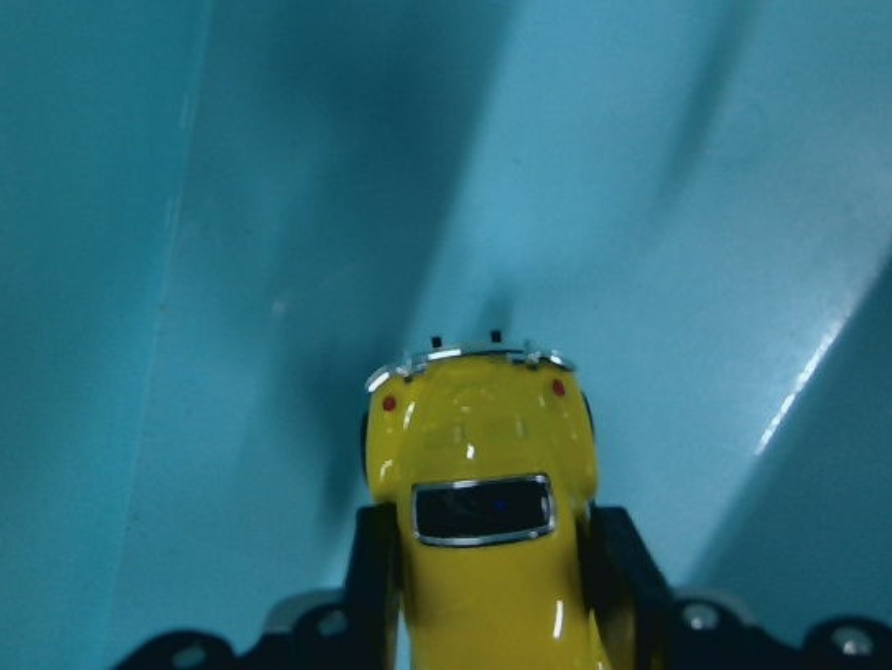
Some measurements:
The side offset from the fingertips to the yellow beetle car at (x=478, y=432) works out to 0.004 meters to the left.
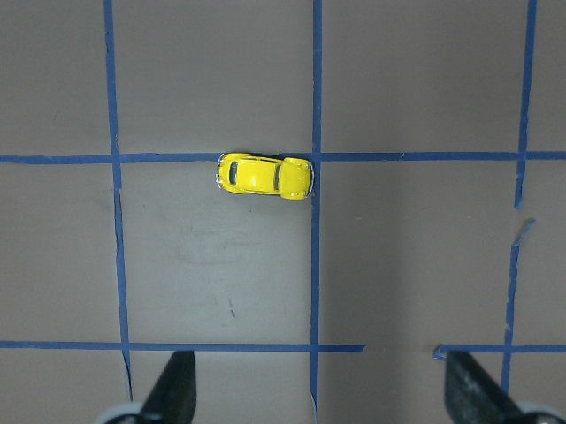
The side offset from the fingertips to the yellow beetle car works out to 0.060 meters to the left.
